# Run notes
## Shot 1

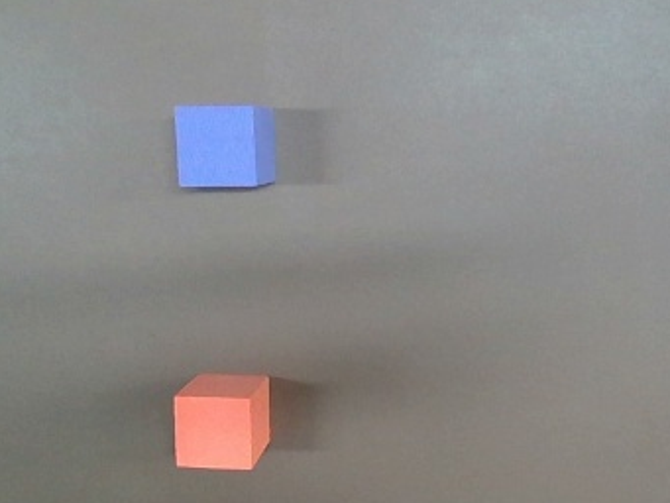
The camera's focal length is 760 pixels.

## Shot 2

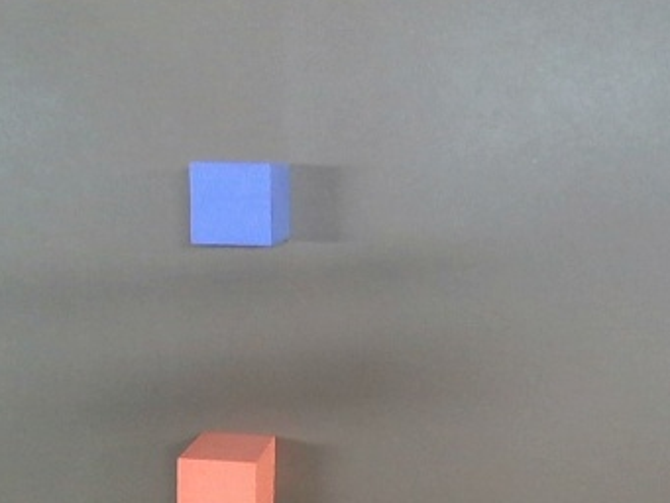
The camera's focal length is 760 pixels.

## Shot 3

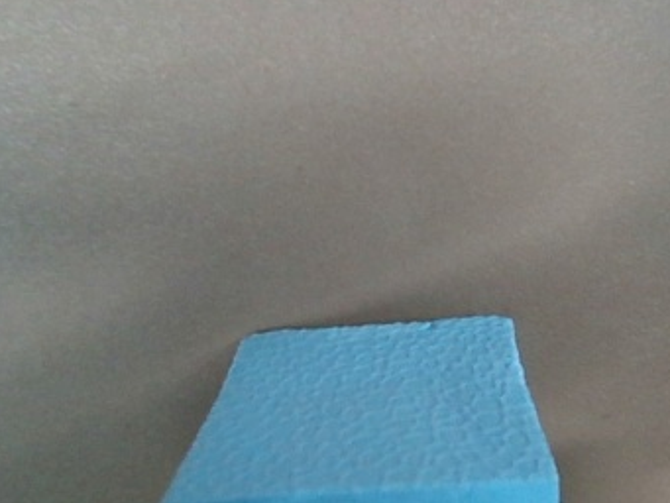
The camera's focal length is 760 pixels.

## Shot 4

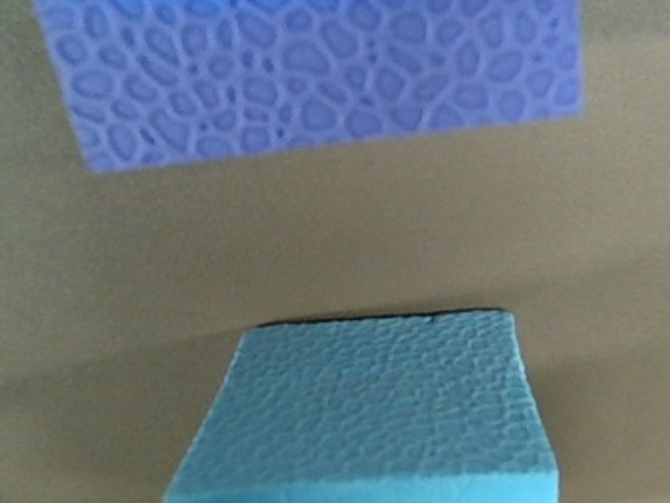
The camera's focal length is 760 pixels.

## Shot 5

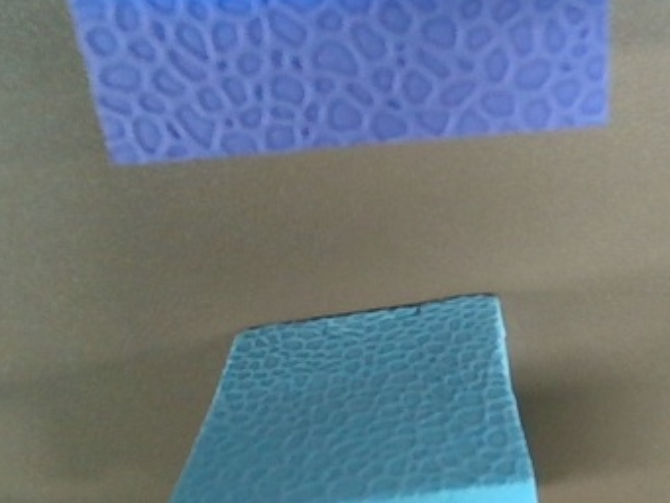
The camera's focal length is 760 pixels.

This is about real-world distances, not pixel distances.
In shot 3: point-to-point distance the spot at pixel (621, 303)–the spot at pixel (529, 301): 2.0 cm
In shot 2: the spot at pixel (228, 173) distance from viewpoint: 56.8 cm
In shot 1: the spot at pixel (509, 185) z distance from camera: 61.4 cm
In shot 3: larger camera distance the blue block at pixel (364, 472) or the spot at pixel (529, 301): the spot at pixel (529, 301)
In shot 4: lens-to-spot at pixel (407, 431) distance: 13.0 cm
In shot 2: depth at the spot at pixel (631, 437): 60.2 cm
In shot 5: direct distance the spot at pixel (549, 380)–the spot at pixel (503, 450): 6.0 cm
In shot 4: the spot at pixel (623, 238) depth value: 15.6 cm
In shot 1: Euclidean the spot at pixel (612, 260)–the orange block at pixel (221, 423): 34.5 cm
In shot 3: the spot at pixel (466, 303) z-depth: 16.3 cm
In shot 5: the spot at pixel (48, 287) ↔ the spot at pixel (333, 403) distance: 7.4 cm
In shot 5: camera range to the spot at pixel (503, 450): 11.7 cm
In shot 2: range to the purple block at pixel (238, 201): 56.8 cm
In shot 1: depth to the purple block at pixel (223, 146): 58.5 cm
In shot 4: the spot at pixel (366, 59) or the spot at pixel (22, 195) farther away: the spot at pixel (22, 195)
